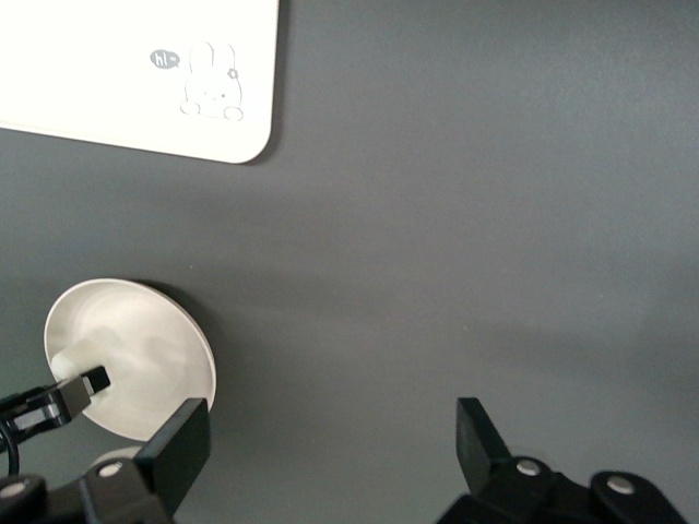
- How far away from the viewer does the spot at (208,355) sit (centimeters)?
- It's roughly 44.5cm from the lens.
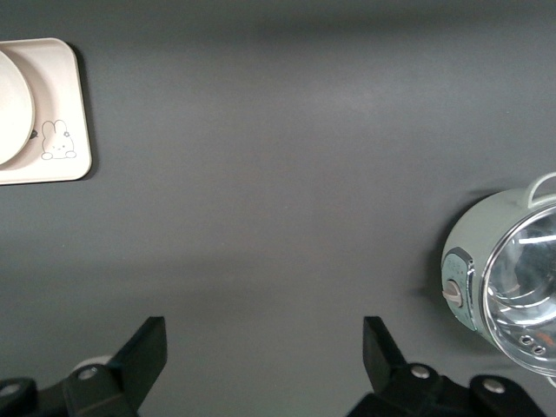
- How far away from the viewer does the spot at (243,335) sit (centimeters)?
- It's roughly 60.1cm from the lens.
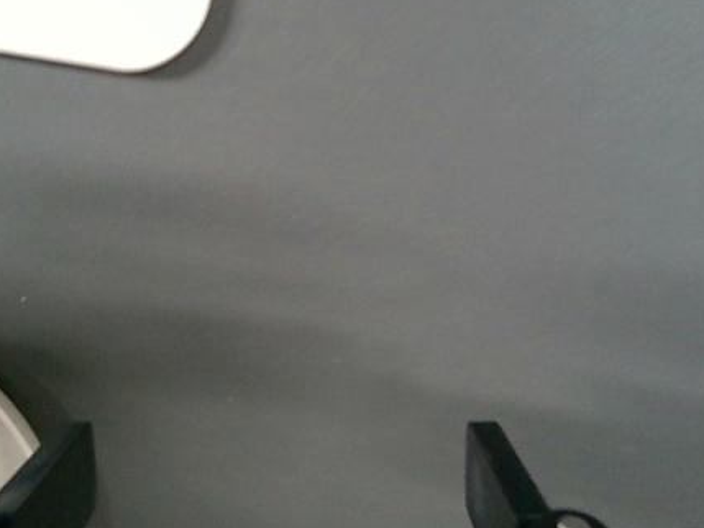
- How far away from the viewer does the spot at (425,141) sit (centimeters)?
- It's roughly 25.8cm from the lens.
